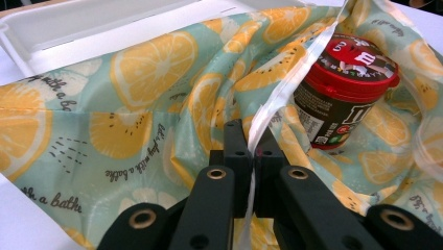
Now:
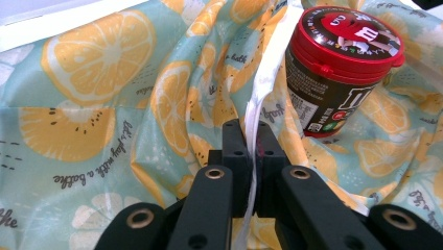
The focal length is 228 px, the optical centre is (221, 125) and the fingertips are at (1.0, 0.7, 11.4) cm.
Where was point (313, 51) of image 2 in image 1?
[318, 74]
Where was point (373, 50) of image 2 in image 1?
[371, 73]
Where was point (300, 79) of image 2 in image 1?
[307, 97]
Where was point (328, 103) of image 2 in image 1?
[333, 119]
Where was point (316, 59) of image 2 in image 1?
[320, 81]
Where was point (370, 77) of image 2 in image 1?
[369, 96]
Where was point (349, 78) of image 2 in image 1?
[350, 97]
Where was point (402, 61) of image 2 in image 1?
[398, 83]
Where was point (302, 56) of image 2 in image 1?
[309, 78]
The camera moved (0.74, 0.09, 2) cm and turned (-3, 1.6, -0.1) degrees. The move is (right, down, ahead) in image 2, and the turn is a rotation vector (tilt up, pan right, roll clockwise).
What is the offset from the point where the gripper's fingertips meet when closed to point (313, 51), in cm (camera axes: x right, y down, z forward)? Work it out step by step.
In image 1: (318, 74)
Lens distortion: small
With the camera's turn undone = (318, 74) rotated by (3, -1.6, 0.1) degrees = (312, 62)
Parallax in y = 62 - 51 = 11 px
Pixels from centre = 62 - 125 = -63 px
Depth = (focal length * move down - pixels from centre * move ahead) / parallax = (228 * 0.09 - (-63) * 2) / 11 = (20.52 - (-126)) / 11 = 146.52 / 11 = 13.3 cm
Right of the camera = (x - centre x) * depth / focal length = (313 - 221) * 13.3 / 228 = 5.4 cm
Down from the camera = (y - centre y) * depth / focal length = (51 - 125) * 13.3 / 228 = -4.3 cm
Offset = (right, down, depth) - fingertips = (5.4, -4.3, 13.3) - (1.0, 0.7, 11.4) = (4.4, -5.0, 1.9) cm
Would the fingertips close on that exact spot? no
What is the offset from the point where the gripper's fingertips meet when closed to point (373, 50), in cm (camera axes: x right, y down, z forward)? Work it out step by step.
In image 1: (371, 73)
Lens distortion: small
With the camera's turn undone = (371, 73) rotated by (3, -1.6, 0.1) degrees = (364, 62)
Parallax in y = 62 - 50 = 12 px
Pixels from centre = 62 - 125 = -63 px
Depth = (focal length * move down - pixels from centre * move ahead) / parallax = (228 * 0.09 - (-63) * 2) / 12 = (20.52 - (-126)) / 12 = 146.52 / 12 = 12.2 cm
Right of the camera = (x - centre x) * depth / focal length = (373 - 221) * 12.2 / 228 = 8.1 cm
Down from the camera = (y - centre y) * depth / focal length = (50 - 125) * 12.2 / 228 = -4.0 cm
Offset = (right, down, depth) - fingertips = (8.1, -4.0, 12.2) - (1.0, 0.7, 11.4) = (7.1, -4.7, 0.8) cm
Would the fingertips close on that exact spot? no
